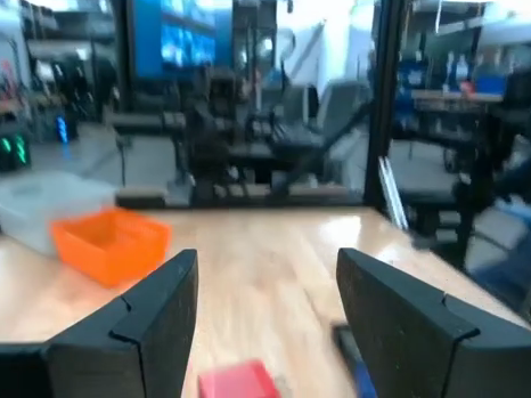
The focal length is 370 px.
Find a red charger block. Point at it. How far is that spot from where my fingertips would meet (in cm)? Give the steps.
Where the fingertips would meet: at (266, 261), depth ≈ 11.0 cm
Red charger block: at (241, 381), depth ≈ 28.8 cm
Forward = object depth - fingertip depth = 28.8 - 11.0 = 17.8 cm
Right of the fingertips ≈ -0.3 cm
Down from the fingertips ≈ 12.6 cm
Distance = sqrt(forward^2 + right^2 + down^2) = sqrt(17.8^2 + (-0.3)^2 + 12.6^2) = 21.8 cm
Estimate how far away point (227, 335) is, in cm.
38.2
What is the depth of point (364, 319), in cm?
8.8
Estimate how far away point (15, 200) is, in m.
0.654
